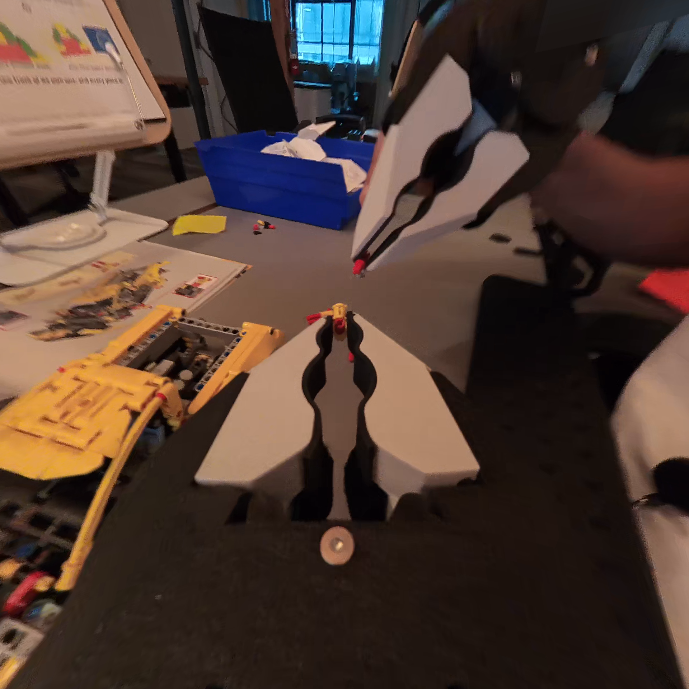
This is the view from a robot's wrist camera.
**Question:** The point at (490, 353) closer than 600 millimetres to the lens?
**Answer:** yes

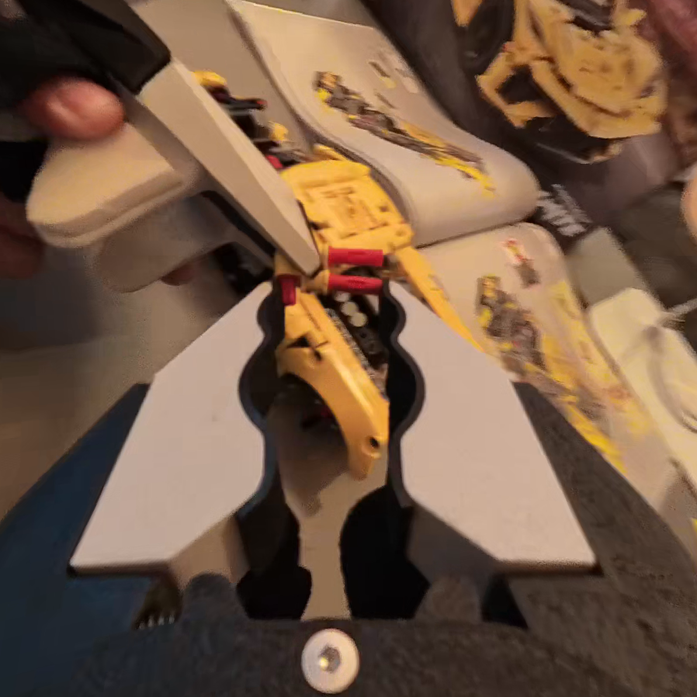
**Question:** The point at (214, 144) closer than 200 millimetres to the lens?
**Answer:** yes

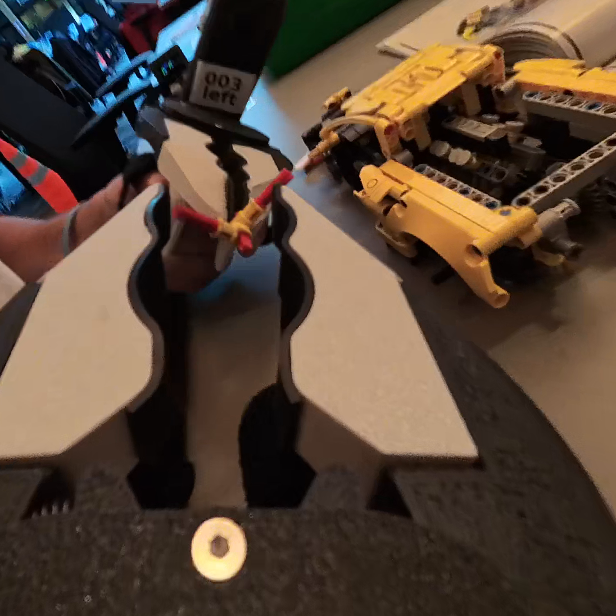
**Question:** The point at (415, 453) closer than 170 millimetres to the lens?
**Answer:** yes

